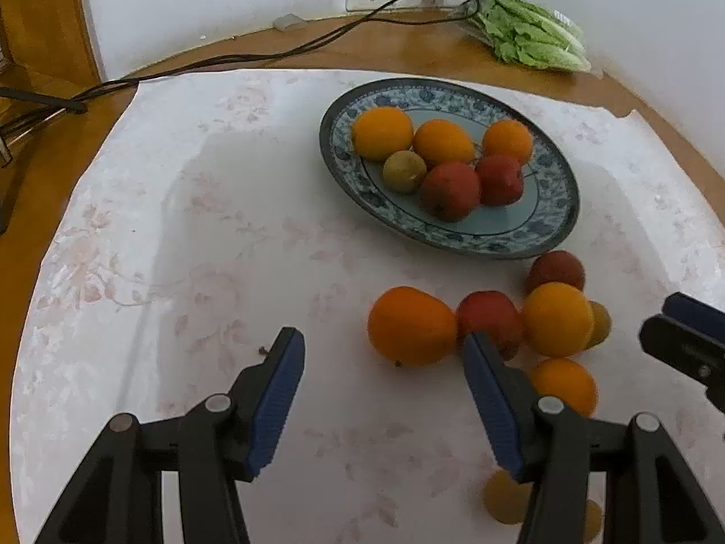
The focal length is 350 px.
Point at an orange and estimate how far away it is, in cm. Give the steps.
Pixel: (413, 328)
Edges: (367, 325), (456, 325)
Size in pixels = 456 - 367 = 89 px
Actual size: about 3.4 cm
Depth = focal length * actual size / size in pixels = 350 * 3.4 / 89 = 13.4 cm
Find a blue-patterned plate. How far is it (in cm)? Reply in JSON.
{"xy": [532, 226], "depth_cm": 19.6}
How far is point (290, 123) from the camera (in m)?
0.230
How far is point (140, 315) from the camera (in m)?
0.132
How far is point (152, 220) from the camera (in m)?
0.163
